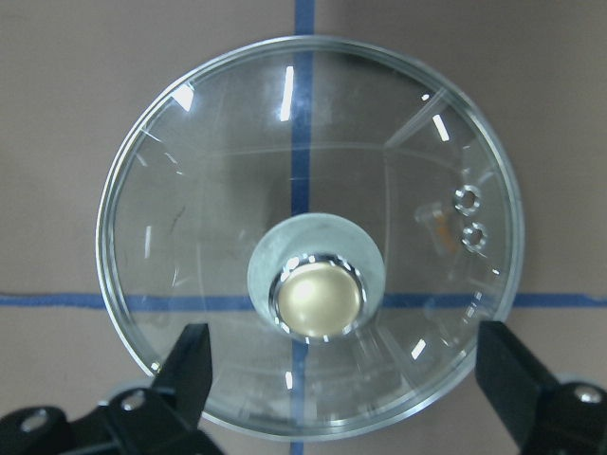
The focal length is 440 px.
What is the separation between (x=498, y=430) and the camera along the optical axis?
0.307 metres

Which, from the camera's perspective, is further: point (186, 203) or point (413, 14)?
point (186, 203)

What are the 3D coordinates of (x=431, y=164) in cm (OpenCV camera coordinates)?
(6.8, -3.5, 25.3)

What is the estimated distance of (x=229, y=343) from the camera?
0.279 meters

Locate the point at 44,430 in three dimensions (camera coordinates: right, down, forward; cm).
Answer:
(-5.4, 4.1, 8.9)

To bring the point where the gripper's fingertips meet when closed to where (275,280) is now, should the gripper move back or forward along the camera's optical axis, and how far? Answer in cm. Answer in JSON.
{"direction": "forward", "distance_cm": 3.7}

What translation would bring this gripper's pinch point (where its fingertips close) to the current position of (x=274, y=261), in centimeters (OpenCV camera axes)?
(-2.8, -2.3, 4.2)

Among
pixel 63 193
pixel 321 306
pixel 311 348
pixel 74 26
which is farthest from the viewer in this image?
pixel 311 348

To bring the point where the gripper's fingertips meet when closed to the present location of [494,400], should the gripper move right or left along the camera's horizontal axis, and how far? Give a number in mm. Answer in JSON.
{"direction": "right", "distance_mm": 43}

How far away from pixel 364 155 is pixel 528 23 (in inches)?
4.34

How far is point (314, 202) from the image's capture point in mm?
257

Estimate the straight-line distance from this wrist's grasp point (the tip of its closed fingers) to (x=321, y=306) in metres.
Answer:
0.031

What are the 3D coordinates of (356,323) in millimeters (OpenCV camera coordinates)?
(20, 43, 195)

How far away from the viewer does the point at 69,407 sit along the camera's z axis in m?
0.289

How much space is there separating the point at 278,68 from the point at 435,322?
0.179 m

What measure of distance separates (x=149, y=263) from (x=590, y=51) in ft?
0.899

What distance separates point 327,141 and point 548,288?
16.7 cm

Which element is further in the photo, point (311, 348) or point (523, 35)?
point (311, 348)

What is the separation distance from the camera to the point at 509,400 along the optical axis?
0.395 feet

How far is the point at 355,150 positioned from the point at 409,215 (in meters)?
0.051

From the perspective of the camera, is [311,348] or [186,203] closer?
[186,203]

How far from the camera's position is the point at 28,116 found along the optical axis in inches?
9.40

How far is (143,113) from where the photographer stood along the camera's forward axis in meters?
0.238

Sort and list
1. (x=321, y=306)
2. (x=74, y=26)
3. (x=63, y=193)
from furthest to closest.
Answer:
(x=63, y=193), (x=74, y=26), (x=321, y=306)

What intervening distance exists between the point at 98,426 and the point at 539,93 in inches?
10.07

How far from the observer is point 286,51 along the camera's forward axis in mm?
233

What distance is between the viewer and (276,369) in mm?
285
